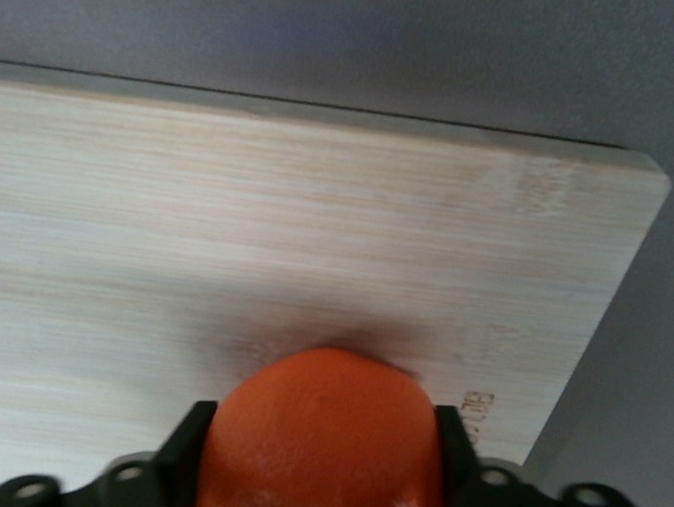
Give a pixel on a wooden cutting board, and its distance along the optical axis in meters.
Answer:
(266,239), 0.135 meters

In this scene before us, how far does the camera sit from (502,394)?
0.163 meters

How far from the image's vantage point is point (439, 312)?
14.5cm

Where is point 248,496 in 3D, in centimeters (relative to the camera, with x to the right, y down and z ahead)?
(-2.1, 5.9, 11.8)

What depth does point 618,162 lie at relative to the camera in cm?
11.8

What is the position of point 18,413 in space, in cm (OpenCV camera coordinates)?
(-12.1, 6.1, 18.7)

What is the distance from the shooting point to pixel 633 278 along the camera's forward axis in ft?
0.491

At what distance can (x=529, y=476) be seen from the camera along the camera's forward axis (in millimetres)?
209

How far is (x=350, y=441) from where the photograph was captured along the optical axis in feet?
0.397

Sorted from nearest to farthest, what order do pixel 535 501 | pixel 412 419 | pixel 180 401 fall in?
pixel 535 501 < pixel 412 419 < pixel 180 401

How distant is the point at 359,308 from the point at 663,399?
0.129m

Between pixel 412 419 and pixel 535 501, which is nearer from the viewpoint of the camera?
pixel 535 501

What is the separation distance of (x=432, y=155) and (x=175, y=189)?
0.067 meters

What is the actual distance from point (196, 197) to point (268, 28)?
0.046 meters

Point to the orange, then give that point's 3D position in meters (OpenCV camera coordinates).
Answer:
(318, 453), at (-0.005, 0.049, 0.119)

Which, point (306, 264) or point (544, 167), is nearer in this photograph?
point (544, 167)

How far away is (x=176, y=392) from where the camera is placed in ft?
0.570

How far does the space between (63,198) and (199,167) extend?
4.0 cm

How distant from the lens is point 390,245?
13.3 centimetres
